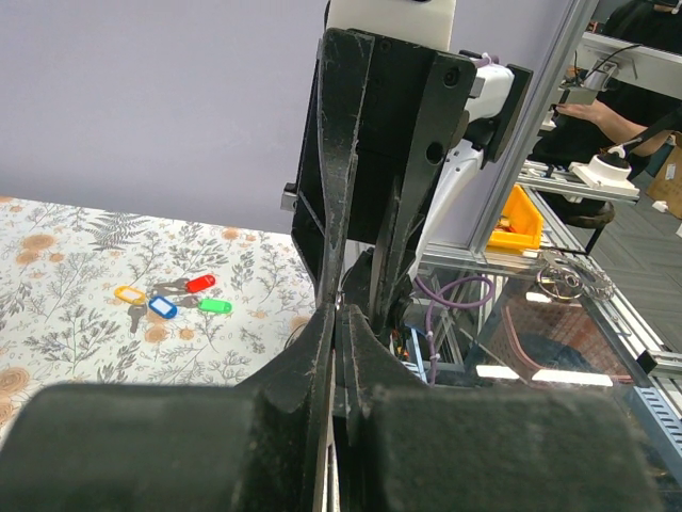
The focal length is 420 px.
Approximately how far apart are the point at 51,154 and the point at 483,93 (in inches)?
29.57

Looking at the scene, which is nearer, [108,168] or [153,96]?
[153,96]

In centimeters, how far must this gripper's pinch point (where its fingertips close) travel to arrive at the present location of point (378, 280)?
3.1

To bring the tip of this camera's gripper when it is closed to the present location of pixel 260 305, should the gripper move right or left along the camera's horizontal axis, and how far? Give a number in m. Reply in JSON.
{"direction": "left", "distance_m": 0.123}

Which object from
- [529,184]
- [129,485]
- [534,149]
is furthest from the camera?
[534,149]

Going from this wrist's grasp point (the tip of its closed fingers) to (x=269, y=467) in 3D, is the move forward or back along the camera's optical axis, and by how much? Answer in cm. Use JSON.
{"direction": "back", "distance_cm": 11.1}

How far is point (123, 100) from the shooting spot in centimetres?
70.1

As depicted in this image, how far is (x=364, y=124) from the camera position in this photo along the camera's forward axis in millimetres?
194

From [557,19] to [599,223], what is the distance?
106.7 cm

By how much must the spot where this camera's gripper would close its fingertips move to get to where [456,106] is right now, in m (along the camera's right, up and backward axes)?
(0.053, 0.086, -0.031)

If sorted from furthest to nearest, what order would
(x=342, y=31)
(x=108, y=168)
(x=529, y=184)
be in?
(x=529, y=184), (x=108, y=168), (x=342, y=31)

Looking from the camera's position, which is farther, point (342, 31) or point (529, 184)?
point (529, 184)

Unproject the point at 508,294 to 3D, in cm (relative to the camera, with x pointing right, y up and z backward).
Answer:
(31.3, -6.3, -78.2)

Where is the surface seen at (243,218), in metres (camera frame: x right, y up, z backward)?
(-0.202, 0.088, -0.839)

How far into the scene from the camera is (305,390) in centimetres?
7.2

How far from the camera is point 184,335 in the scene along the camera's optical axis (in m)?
0.563

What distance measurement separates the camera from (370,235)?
0.224 meters

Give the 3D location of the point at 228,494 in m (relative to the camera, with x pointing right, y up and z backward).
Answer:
(-0.008, -0.016, -0.029)

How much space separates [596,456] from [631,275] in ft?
10.614

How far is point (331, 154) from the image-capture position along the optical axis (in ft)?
0.573

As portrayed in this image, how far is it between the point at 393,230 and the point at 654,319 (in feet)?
9.098

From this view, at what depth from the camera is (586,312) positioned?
0.779m

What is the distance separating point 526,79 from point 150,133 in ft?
2.017

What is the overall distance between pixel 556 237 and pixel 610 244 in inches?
96.61

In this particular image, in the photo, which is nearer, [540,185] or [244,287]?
[244,287]

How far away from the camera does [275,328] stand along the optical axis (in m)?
0.603

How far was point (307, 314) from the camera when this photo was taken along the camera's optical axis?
0.637 meters
